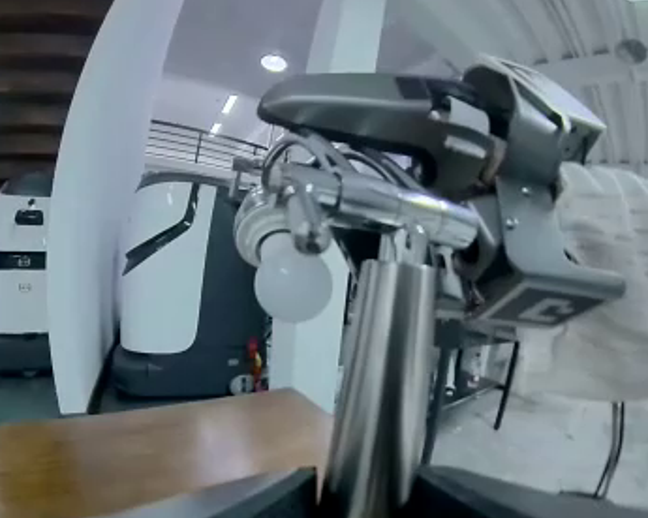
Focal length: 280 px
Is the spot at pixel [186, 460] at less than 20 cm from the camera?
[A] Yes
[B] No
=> [B]
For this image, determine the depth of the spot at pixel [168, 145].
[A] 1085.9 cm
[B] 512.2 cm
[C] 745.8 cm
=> [B]
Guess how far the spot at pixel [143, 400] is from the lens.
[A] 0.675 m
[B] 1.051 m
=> [B]
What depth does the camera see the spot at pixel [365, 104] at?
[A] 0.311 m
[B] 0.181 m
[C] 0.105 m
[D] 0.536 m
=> [C]
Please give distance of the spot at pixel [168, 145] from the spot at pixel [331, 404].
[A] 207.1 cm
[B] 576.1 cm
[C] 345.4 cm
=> [B]
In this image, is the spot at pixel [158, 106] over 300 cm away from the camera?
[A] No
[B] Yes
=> [B]
